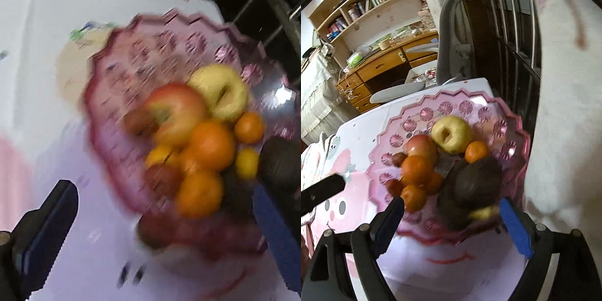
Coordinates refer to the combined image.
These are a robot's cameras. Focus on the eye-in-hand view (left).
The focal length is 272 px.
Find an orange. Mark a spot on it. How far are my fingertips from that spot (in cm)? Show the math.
Where the fingertips would meet: at (162, 185), depth ≈ 13.1 cm
Orange: at (210, 146), depth ≈ 23.6 cm
Ahead = object depth - fingertip depth = 23.6 - 13.1 = 10.5 cm
Right of the fingertips ≈ 4.3 cm
Down from the fingertips ≈ -0.7 cm
Straight-line distance = sqrt(ahead^2 + right^2 + down^2) = sqrt(10.5^2 + 4.3^2 + (-0.7)^2) = 11.4 cm
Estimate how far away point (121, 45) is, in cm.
26.4
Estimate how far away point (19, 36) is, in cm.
29.4
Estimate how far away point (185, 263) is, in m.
0.24
